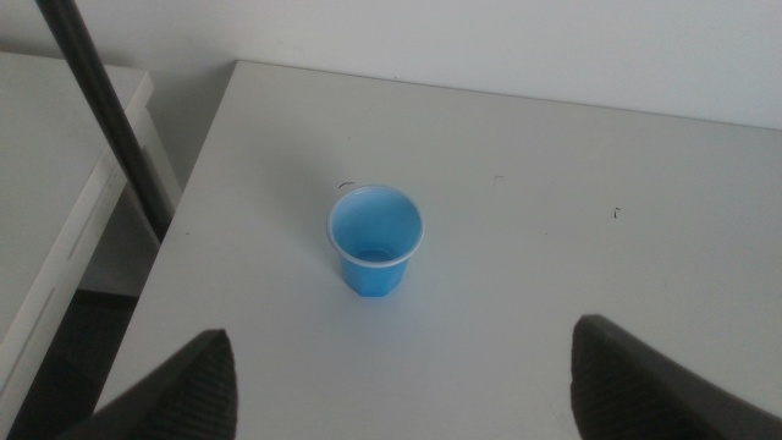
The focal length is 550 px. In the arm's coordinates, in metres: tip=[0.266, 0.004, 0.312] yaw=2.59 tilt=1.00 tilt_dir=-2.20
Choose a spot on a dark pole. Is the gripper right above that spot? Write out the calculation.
Dark pole: pixel (91, 72)
Spot straight below the gripper: below the picture
Offset right in the picture ≈ -0.180 m
Offset up in the picture ≈ 0.244 m
Picture right, in the arm's axes = (cos(yaw), sin(yaw)) = (cos(2.59), sin(2.59)) = (-0.852, 0.524)
Picture up, in the arm's axes = (-sin(yaw), cos(yaw)) = (-0.524, -0.852)
Move = offset right × picture right + offset up × picture up = -0.180 × (-0.852, 0.524) + 0.244 × (-0.524, -0.852) = (0.026, -0.302) m
Goal = tip + move = (0.266, 0.004) + (0.026, -0.302) = (0.292, -0.298) m
Distance to move = √(0.026² + (-0.302)²) = 0.303 m
Lined up (within 0.02 m)? 0.303 ≥ 0.02, so no
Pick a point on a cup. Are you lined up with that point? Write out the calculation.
Cup: pixel (375, 221)
Spot straight below the gripper: below the picture
Offset right in the picture ≈ 0.013 m
Offset up in the picture ≈ 0.218 m
Picture right, in the arm's axes = (cos(yaw), sin(yaw)) = (cos(2.59), sin(2.59)) = (-0.852, 0.524)
Picture up, in the arm's axes = (-sin(yaw), cos(yaw)) = (-0.524, -0.852)
Move = offset right × picture right + offset up × picture up = 0.013 × (-0.852, 0.524) + 0.218 × (-0.524, -0.852) = (-0.125, -0.179) m
Goal = tip + move = (0.266, 0.004) + (-0.125, -0.179) = (0.141, -0.175) m
Distance to move = √((-0.125)² + (-0.179)²) = 0.218 m
Lined up (within 0.02 m)? 0.218 ≥ 0.02, so no
